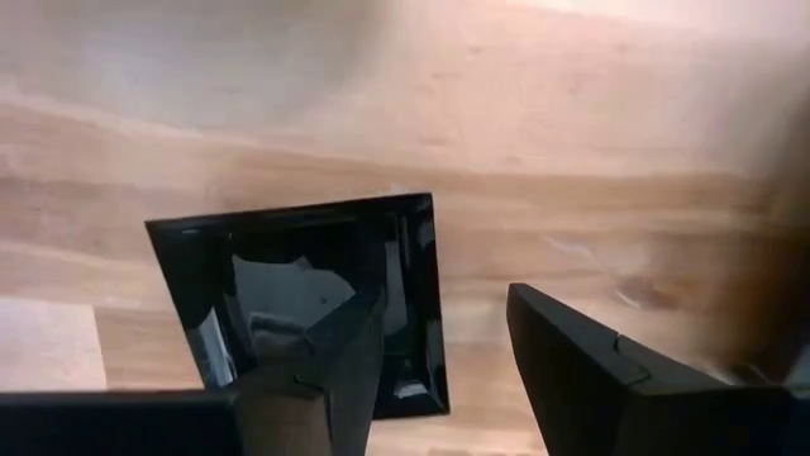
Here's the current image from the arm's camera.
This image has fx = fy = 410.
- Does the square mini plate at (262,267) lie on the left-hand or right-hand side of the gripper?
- Left.
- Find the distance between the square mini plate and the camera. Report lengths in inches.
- 4.4 inches.
